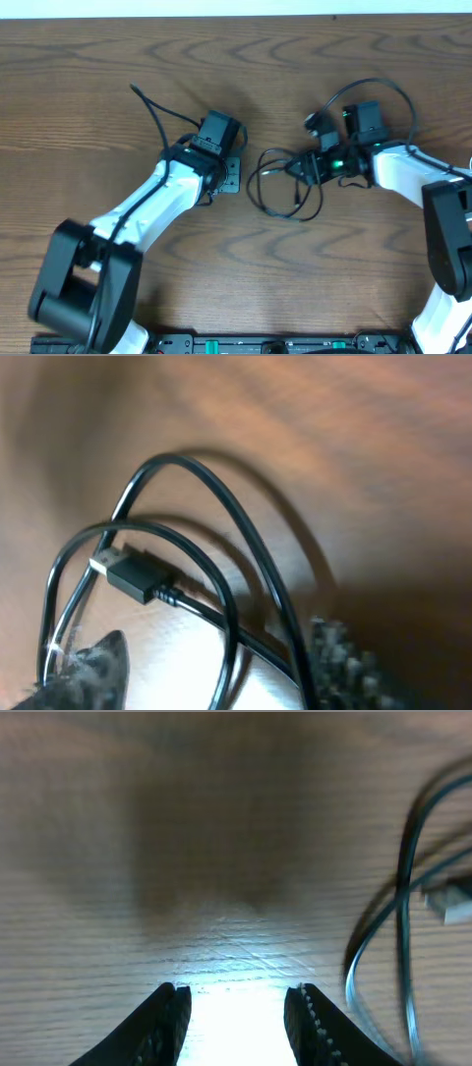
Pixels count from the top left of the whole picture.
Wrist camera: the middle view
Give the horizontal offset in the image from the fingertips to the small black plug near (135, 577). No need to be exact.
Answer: In the left-right direction, the small black plug near (135, 577) is displaced from the claw by 3 cm to the left.
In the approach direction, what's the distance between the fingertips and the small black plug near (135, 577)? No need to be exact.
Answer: The axial distance from the jaws to the small black plug near (135, 577) is 4 cm.
